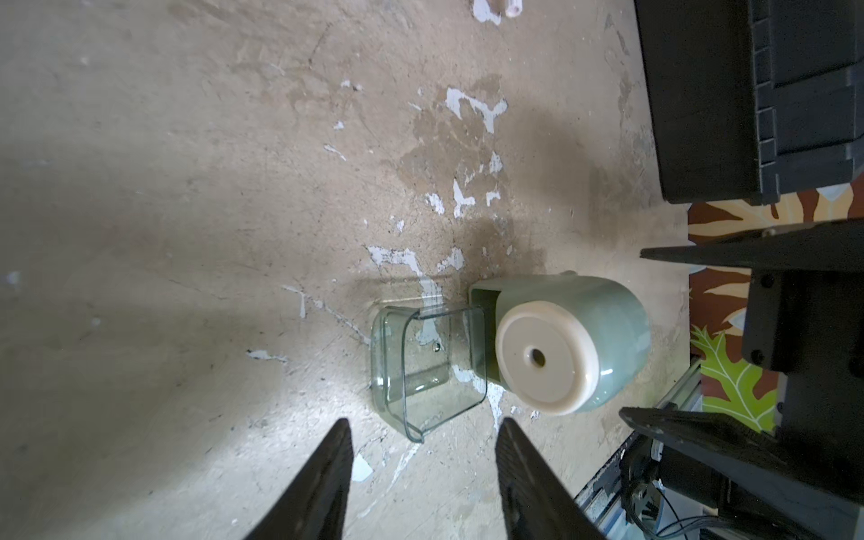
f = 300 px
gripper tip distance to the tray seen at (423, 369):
79 millimeters
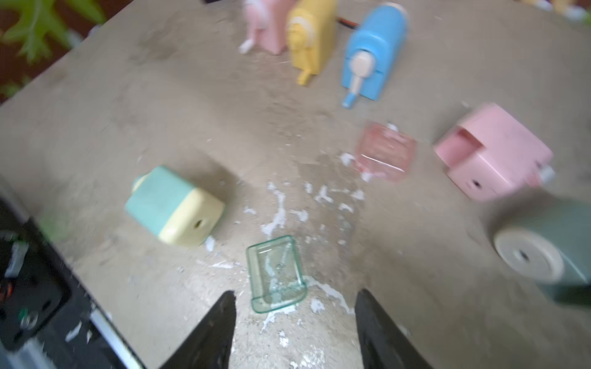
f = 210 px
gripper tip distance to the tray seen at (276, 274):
151 millimeters
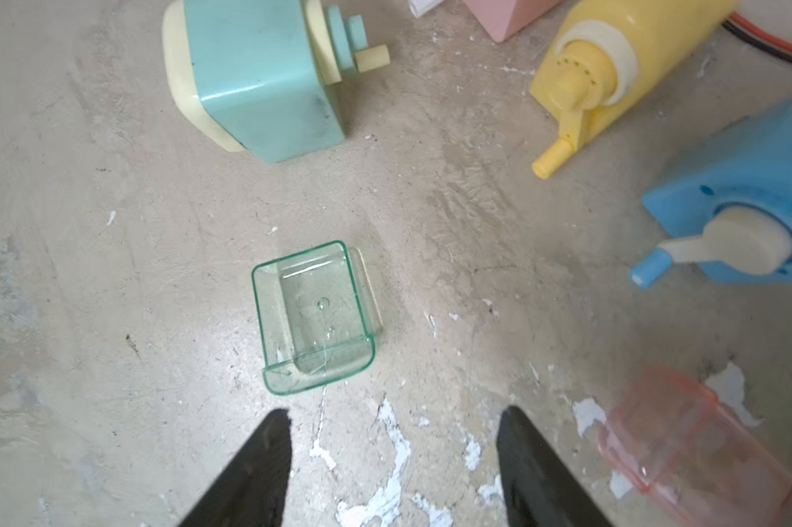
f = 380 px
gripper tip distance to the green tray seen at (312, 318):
127 millimeters
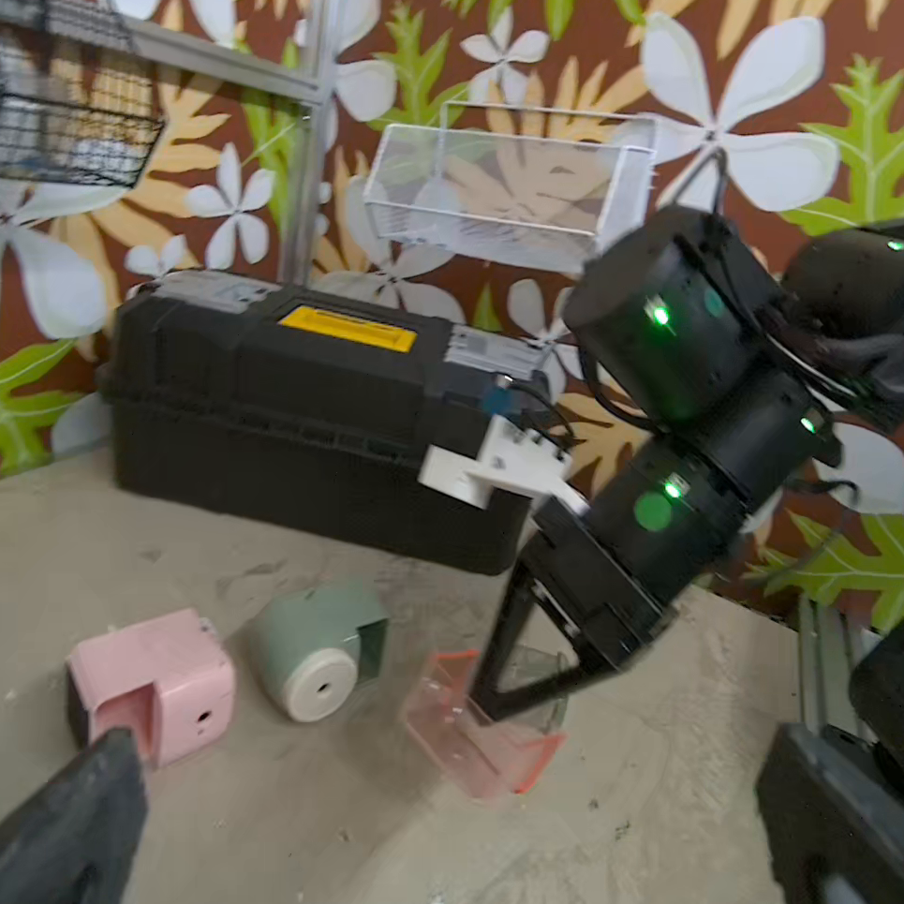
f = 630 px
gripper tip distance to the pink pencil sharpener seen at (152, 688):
332 millimeters
